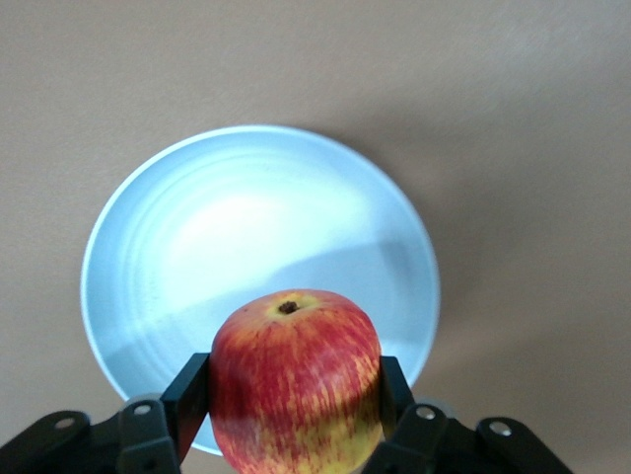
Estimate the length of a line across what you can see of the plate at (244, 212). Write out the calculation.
Physical span: about 18.9 cm
Edges: (82, 268), (431, 249)
Apparent span = sqrt((431 - 82)^2 + (268 - 249)^2) = 350 px
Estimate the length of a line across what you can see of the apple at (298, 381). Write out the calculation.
Physical span: about 6.1 cm
Edges: (209, 381), (378, 381)
Apparent span = 378 - 209 = 169 px
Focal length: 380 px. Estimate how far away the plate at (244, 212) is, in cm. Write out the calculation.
Depth = focal length * physical span / apparent span = 380 * 18.9 / 350 = 20.5 cm
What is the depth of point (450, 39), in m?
0.211
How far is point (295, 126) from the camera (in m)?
0.219
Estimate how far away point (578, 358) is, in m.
0.254
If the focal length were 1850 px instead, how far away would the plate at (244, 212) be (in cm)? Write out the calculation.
Depth = focal length * physical span / apparent span = 1850 * 18.9 / 350 = 99.9 cm
